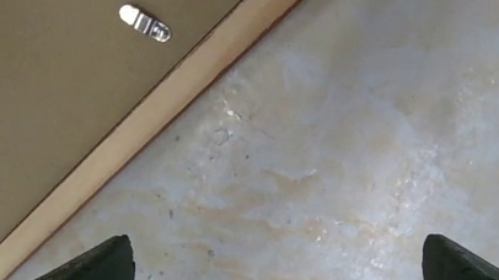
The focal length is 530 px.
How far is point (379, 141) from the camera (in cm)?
24.5
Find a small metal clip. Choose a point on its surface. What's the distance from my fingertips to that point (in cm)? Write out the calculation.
Where the fingertips would meet: at (277, 245), depth ≈ 14.9 cm
Small metal clip: at (133, 15), depth ≈ 24.0 cm
Ahead = object depth − fingertip depth = 24.0 − 14.9 = 9.1 cm
Right of the fingertips ≈ -6.8 cm
Down from the fingertips ≈ -9.1 cm
Straight-line distance = √(ahead² + right² + down²) = √(9.1² + (-6.8)² + (-9.1)²) = 14.6 cm
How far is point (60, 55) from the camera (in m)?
0.253
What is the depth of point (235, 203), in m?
0.268
